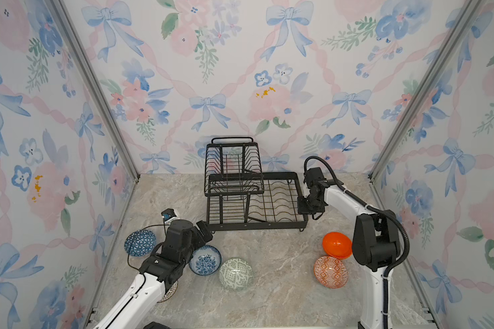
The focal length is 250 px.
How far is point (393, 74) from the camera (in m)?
0.888
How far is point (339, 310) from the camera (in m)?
0.837
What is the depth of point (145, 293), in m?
0.513
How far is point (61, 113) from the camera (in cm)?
75.9
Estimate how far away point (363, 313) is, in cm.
66.9
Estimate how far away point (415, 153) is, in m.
0.972
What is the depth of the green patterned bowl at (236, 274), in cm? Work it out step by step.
Physical span ≈ 11.0 cm
Endpoints: (236, 258), (236, 290)
Span in pixels = 290 − 258 = 32 px
Distance from the camera = focal length × physical span ÷ span in pixels = 250 × 11.0 ÷ 32 = 85.9 cm
